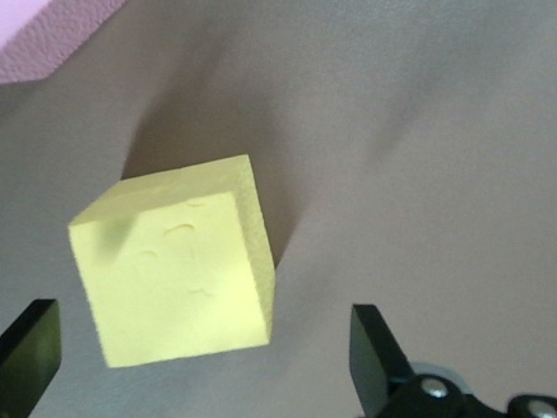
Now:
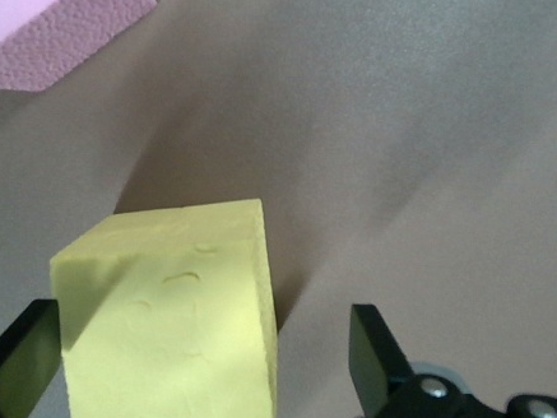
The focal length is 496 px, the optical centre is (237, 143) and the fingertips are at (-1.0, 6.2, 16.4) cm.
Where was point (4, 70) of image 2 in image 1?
[9, 67]
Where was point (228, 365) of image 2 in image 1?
[226, 297]
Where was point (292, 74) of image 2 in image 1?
[266, 41]
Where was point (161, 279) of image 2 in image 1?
[162, 232]
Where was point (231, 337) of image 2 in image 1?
[226, 274]
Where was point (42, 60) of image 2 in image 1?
[41, 53]
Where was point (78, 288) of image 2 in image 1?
[94, 246]
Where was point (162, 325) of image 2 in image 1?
[168, 269]
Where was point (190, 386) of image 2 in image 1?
[196, 316]
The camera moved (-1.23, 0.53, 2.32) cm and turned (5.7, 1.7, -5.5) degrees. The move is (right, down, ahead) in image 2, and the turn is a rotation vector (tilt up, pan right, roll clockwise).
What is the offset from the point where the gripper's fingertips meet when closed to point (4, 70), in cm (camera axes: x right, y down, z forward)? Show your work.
Match in image 1: (9, 67)
Lens distortion: small
Corrected for the turn = (9, 67) rotated by (-5.7, -1.7, 5.5) degrees = (0, 94)
Parallax in y = 94 - 70 = 24 px
Pixels from centre = 94 - 143 = -49 px
Depth = (focal length * move down - pixels from centre * move ahead) / parallax = (496 * 0.53 - (-49) * 2.32) / 24 = (262.88 - (-113.68)) / 24 = 376.56 / 24 = 15.7 cm
Right of the camera = (x - centre x) * depth / focal length = (4 - 237) * 15.7 / 496 = -7.4 cm
Down from the camera = (y - centre y) * depth / focal length = (70 - 143) * 15.7 / 496 = -2.3 cm
Offset = (right, down, depth) - fingertips = (-7.4, -2.3, 15.7) - (-1.0, 6.2, 16.4) = (-6.4, -8.5, -0.7) cm
Between the fingers? no
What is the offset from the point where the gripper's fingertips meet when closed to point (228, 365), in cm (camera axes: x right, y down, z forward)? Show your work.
Match in image 1: (226, 297)
Lens distortion: small
Corrected for the turn = (226, 297) rotated by (-5.7, -1.7, 5.5) degrees = (193, 351)
Parallax in x = 193 - 228 = -35 px
Pixels from centre = 193 - 237 = -44 px
Depth = (focal length * move right - pixels from centre * move ahead) / parallax = (496 * (-1.23) - (-44) * 2.32) / (-35) = (-610.08 - (-102.08)) / (-35) = -508 / (-35) = 14.5 cm
Right of the camera = (x - centre x) * depth / focal length = (228 - 237) * 14.5 / 496 = -0.3 cm
Down from the camera = (y - centre y) * depth / focal length = (365 - 143) * 14.5 / 496 = 6.5 cm
Offset = (right, down, depth) - fingertips = (-0.3, 6.5, 14.5) - (-1.0, 6.2, 16.4) = (0.7, 0.3, -1.9) cm
Between the fingers? yes
